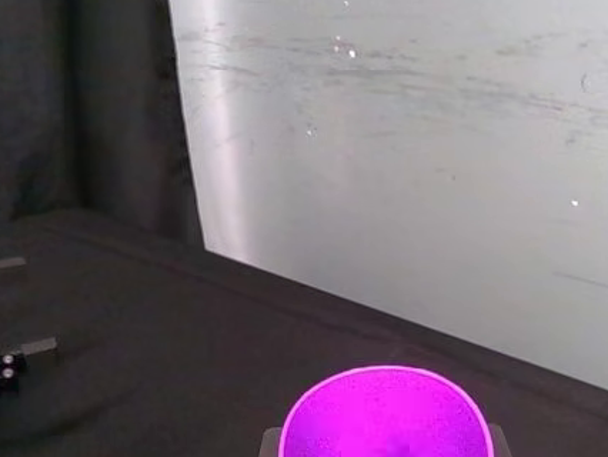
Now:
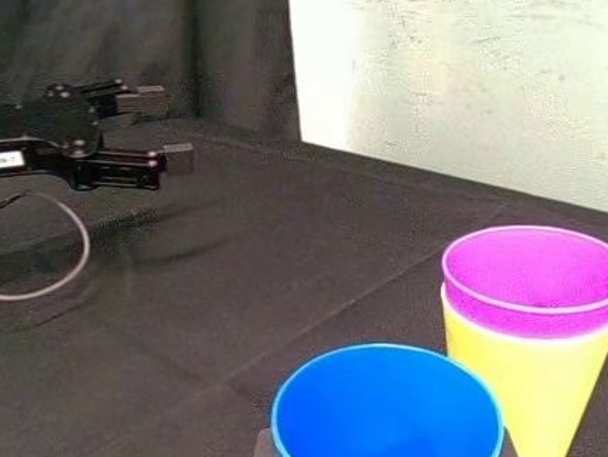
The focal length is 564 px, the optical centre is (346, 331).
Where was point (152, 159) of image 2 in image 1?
[7, 366]
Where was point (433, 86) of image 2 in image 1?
[331, 173]
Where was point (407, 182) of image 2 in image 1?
[304, 309]
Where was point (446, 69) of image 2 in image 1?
[342, 158]
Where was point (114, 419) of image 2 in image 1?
out of view
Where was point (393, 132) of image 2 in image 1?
[294, 213]
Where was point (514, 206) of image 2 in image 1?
[411, 345]
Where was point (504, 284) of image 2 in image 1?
out of view
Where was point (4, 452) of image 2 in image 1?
out of view
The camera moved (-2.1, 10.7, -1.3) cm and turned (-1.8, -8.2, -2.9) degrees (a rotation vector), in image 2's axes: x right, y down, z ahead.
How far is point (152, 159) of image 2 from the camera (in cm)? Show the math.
Same point in image 1: (7, 366)
Lens distortion: small
Corrected for the turn = (7, 366) rotated by (1.8, 8.2, 2.9) degrees = (108, 332)
Shift in y = 332 − 159 = 173 px
Pixels from centre = 332 − 331 = 1 px
Depth = (focal length × move down − pixels from centre × move ahead) ÷ shift = (564 × 10.7 − 1 × (-1.3)) ÷ 173 = (6034.8 − (-1.3)) ÷ 173 = 6036.1 ÷ 173 = 34.9 cm
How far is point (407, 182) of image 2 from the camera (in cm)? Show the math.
Same point in image 1: (304, 309)
Lens distortion: small
Corrected for the turn = (304, 309) rotated by (1.8, 8.2, 2.9) degrees = (386, 291)
Shift in y = 291 − 182 = 109 px
Pixels from centre = 291 − 331 = -40 px
Depth = (focal length × move down − pixels from centre × move ahead) ÷ shift = (564 × 10.7 − (-40) × (-1.3)) ÷ 109 = (6034.8 − 52) ÷ 109 = 5982.8 ÷ 109 = 54.9 cm
